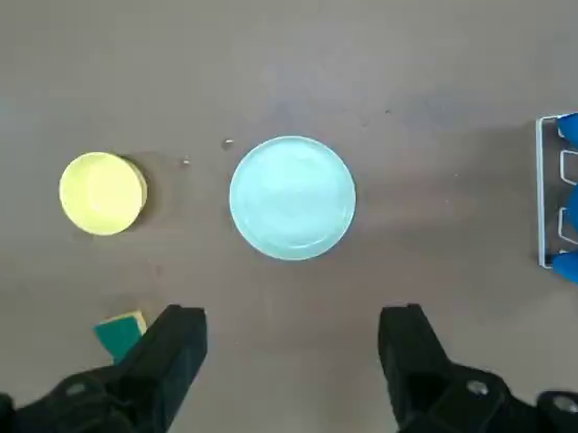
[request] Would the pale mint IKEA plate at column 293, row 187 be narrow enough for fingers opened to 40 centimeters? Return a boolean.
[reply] true
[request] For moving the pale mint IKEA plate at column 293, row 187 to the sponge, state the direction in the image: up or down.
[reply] down
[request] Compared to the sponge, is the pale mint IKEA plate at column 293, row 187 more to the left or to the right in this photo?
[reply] right
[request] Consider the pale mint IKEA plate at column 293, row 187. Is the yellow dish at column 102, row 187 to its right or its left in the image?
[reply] left
